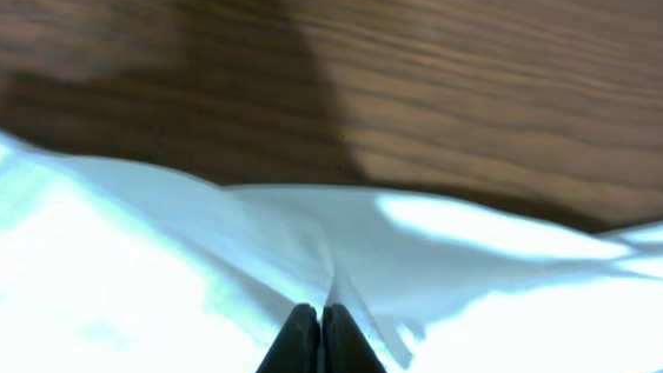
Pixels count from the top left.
please estimate depth for pixel column 84, row 370
Tell me briefly.
=> Roughly 6.9 inches from the viewpoint.
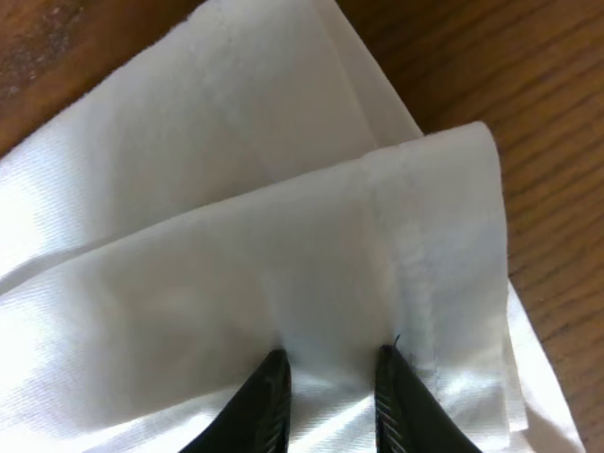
please estimate depth for pixel column 348, row 239
Tell me briefly.
=> Roughly 3.5 inches from the viewpoint.
